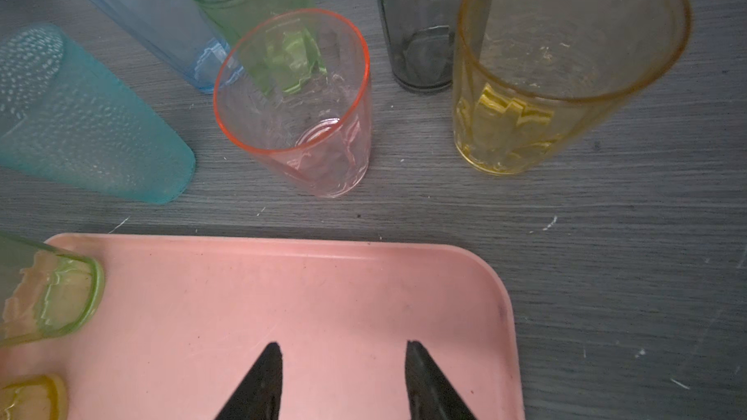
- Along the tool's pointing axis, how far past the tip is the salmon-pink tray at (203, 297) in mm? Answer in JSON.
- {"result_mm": 91}
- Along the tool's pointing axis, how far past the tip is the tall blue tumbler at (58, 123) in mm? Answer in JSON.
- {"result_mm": 87}
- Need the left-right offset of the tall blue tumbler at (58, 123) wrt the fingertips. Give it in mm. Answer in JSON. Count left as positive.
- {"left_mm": 150}
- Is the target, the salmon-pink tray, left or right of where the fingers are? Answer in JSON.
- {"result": "left"}
